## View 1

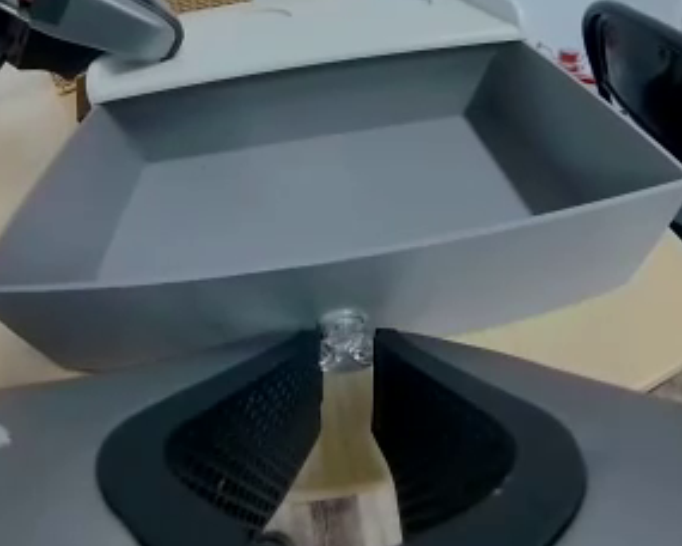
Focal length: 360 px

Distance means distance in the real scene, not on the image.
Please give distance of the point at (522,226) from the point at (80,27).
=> Around 210 mm
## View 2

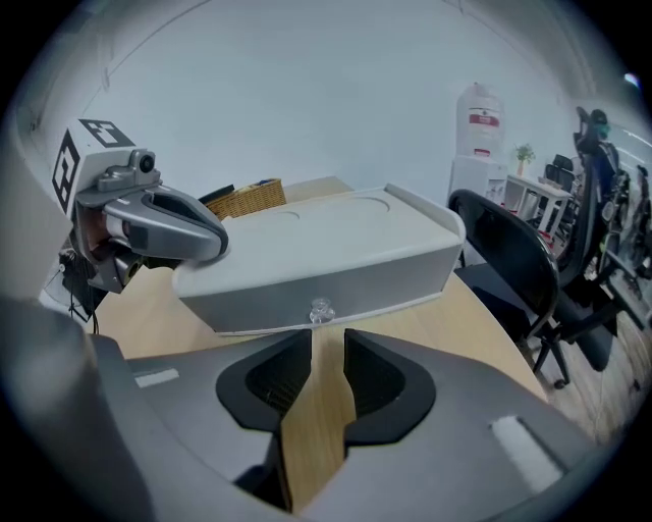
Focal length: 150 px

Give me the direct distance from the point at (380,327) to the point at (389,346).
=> Around 57 mm
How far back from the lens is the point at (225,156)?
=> Around 667 mm
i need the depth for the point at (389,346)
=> Around 76 mm
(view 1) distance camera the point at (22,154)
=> Around 277 mm
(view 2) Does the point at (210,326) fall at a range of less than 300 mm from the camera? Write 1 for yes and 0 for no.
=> 1
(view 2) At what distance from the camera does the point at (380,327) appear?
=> Around 129 mm
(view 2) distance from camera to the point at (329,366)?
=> Around 109 mm
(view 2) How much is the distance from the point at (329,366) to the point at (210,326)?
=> Around 127 mm
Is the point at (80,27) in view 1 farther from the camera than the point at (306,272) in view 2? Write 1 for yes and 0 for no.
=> 1
